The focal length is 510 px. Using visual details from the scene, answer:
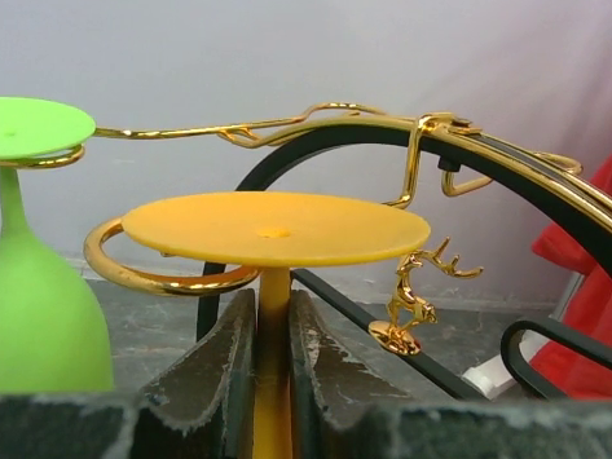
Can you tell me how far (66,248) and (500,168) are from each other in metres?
0.490

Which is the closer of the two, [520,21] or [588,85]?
[520,21]

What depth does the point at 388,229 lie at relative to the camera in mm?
122

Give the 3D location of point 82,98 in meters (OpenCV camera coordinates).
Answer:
(-0.222, -0.130, 0.490)

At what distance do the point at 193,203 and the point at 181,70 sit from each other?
39.7cm

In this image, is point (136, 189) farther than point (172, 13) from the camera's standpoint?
Yes

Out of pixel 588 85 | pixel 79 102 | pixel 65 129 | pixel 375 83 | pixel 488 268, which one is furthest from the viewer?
pixel 488 268

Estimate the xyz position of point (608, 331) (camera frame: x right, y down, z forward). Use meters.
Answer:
(0.262, 0.089, 0.447)

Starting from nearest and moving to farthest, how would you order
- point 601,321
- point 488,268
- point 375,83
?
point 601,321 < point 375,83 < point 488,268

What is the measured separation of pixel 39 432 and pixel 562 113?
0.656m

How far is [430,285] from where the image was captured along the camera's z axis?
0.658 metres

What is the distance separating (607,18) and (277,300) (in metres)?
0.595

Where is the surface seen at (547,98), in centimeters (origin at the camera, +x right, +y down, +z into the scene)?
(27.1, -14.7, 57.9)

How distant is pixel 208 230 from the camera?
4.64 inches

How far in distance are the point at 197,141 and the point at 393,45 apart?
0.736 ft

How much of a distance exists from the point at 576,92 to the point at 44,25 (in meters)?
0.564

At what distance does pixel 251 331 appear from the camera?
0.370ft

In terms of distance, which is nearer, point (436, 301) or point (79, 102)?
point (79, 102)

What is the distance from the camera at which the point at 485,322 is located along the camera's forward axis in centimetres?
66.3

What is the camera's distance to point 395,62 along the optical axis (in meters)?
0.527

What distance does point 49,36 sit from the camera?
0.463 meters

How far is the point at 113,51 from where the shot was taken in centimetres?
47.7

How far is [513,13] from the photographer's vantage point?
1.735 feet
